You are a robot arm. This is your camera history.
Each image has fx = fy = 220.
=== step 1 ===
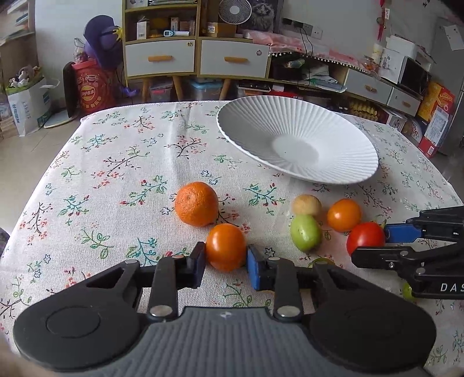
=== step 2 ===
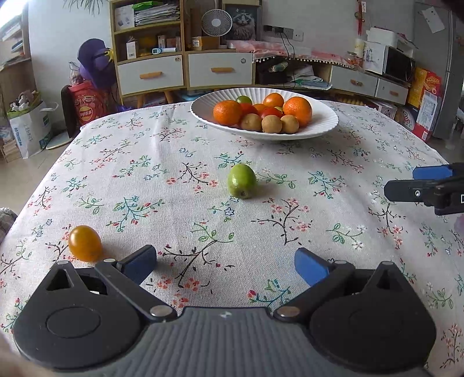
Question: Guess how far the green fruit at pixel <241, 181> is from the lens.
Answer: 18.7 centimetres.

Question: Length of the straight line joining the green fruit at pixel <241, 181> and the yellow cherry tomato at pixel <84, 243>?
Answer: 13.9 centimetres.

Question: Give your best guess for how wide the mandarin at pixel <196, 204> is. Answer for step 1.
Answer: 3.7 centimetres.

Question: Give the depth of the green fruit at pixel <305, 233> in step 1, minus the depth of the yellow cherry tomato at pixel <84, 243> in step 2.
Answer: 2.7 centimetres.

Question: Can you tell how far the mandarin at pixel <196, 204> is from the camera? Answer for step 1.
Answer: 16.6 centimetres.

